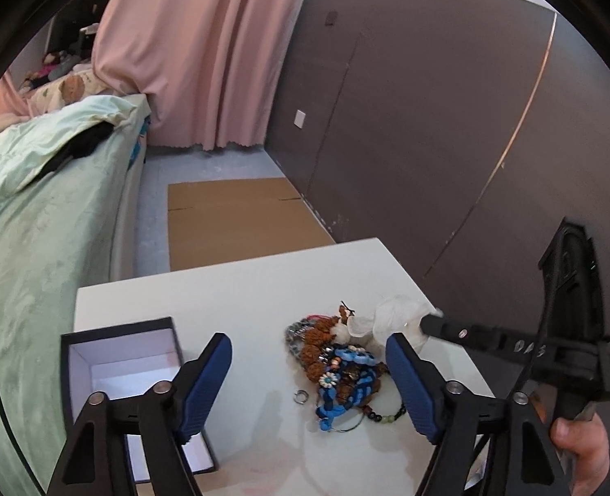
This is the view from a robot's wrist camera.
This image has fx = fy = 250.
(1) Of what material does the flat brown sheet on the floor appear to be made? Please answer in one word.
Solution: Cardboard
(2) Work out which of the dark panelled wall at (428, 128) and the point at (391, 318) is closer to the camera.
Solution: point at (391, 318)
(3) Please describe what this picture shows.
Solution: A gripper is positioned over a white table holding an open box and a heap of beaded jewellery, with a bed, a pink curtain and a dark wall beyond.
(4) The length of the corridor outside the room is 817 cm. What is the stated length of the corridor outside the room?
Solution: 817 cm
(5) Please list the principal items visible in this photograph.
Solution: A table, an open box, a pile of jewellery, a bed, a curtain, a flat piece of cardboard and a gripper are visible.
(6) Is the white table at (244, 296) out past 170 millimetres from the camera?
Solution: yes
